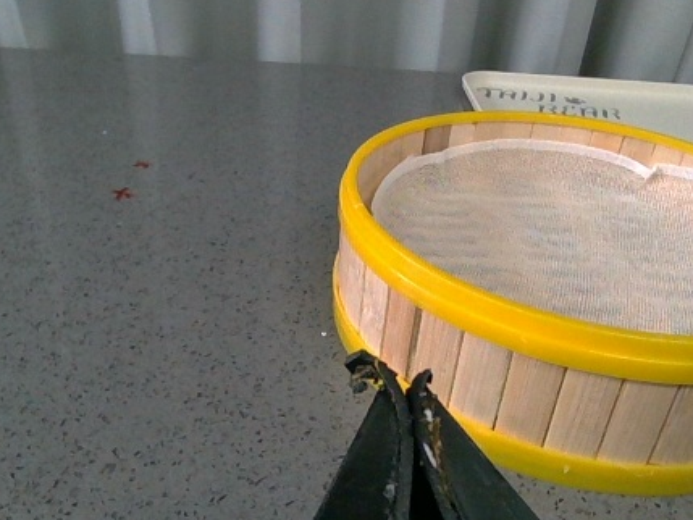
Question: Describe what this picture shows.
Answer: A dark gripper reaches toward a wooden steamer basket with yellow rims and a mesh liner on a speckled grey surface, with a pale tray bearing lettering behind it and a pleated grey curtain in the background.

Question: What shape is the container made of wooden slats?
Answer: Round, with low sides

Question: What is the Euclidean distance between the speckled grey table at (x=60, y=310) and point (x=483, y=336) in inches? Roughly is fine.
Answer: ~8 in

